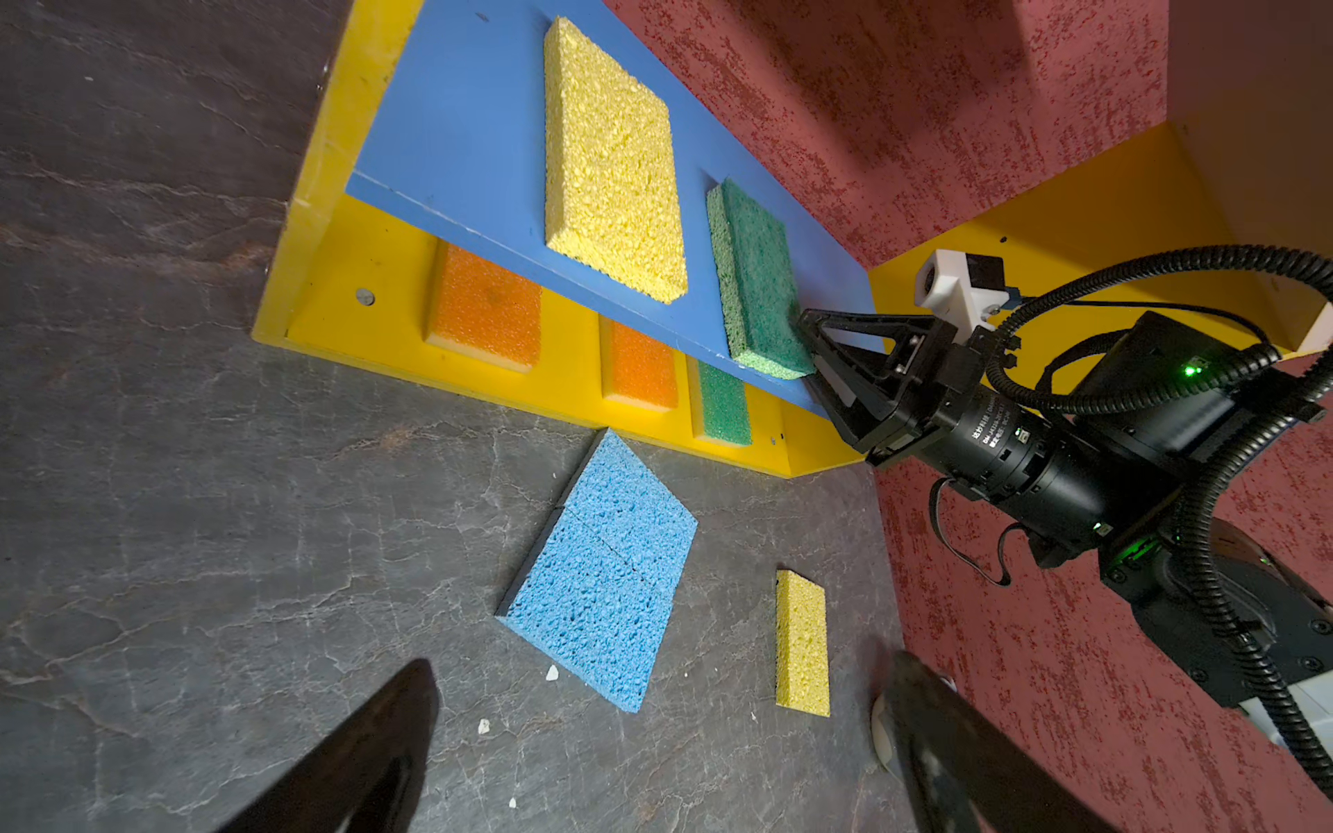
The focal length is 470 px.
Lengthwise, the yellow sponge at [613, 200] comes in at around 12.3 centimetres.
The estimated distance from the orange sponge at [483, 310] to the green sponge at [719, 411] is 24.0 centimetres.
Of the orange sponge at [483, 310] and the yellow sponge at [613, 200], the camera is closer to the yellow sponge.
